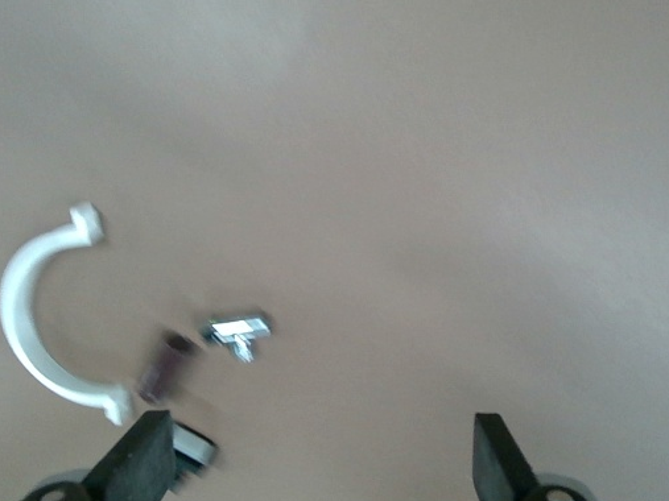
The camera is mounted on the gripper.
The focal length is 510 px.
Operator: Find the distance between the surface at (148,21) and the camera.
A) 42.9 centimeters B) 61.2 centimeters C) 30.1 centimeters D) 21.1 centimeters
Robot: A
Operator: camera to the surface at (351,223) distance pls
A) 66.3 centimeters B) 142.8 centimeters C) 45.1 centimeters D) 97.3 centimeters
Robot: C
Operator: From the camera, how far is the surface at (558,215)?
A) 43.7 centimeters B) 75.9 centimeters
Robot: A
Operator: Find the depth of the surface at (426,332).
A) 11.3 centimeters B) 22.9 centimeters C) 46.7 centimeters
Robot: C
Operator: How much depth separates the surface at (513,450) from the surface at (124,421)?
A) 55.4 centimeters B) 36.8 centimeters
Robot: B
